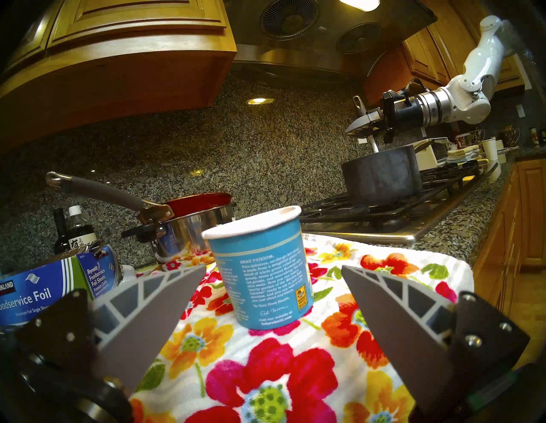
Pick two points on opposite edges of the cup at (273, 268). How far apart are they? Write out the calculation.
True size: about 6.7 cm
Edges: (224, 283), (306, 260)
Size in pixels = sqrt((306 - 224)^2 + (283 - 260)^2) = 85 px
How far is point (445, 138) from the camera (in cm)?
113.6
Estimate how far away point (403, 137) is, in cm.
126.1
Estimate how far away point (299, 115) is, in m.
0.876
